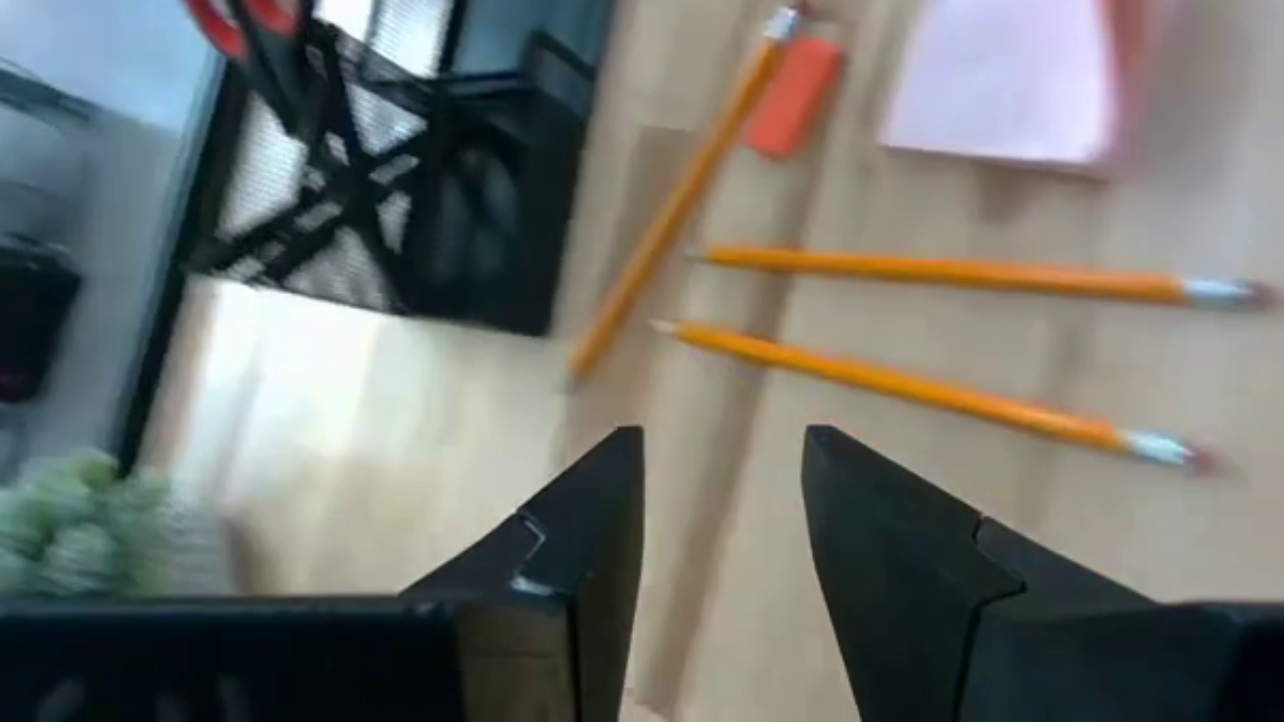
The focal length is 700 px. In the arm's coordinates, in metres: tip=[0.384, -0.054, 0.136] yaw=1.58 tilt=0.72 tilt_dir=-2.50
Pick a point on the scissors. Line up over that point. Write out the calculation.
Scissors: at (256, 35)
Where the gripper would land: (901, 475)
Gap right in the image ≈ -0.196 m
Gap up in the image ≈ 0.159 m
Image right, in the arm's axes = (cos(yaw), sin(yaw)) = (cos(1.58), sin(1.58)) = (-0.009, 1.000)
Image up, in the arm's axes = (-sin(yaw), cos(yaw)) = (-1.000, -0.009)
Move = gap right * image right + gap up * image up = -0.196 * (-0.009, 1.000) + 0.159 * (-1.000, -0.009) = (-0.157, -0.197) m
Goal = tip + move = (0.384, -0.054) + (-0.157, -0.197) = (0.227, -0.251) m
Length of the move = sqrt((-0.157)^2 + (-0.197)^2) = 0.252 m
Lined up to begin with (within 0.02 m)? 0.252 >= 0.02, so no
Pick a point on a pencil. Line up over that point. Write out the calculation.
Pencil: at (886, 380)
Where the gripper would land: (901, 475)
Gap right in the image ≈ -0.002 m
Gap up in the image ≈ 0.032 m
Image right, in the arm's axes = (cos(yaw), sin(yaw)) = (cos(1.58), sin(1.58)) = (-0.009, 1.000)
Image up, in the arm's axes = (-sin(yaw), cos(yaw)) = (-1.000, -0.009)
Move = gap right * image right + gap up * image up = -0.002 * (-0.009, 1.000) + 0.032 * (-1.000, -0.009) = (-0.032, -0.002) m
Goal = tip + move = (0.384, -0.054) + (-0.032, -0.002) = (0.352, -0.056) m
Length of the move = sqrt((-0.032)^2 + (-0.002)^2) = 0.032 m
Lined up to begin with (within 0.02 m)? 0.032 >= 0.02, so no
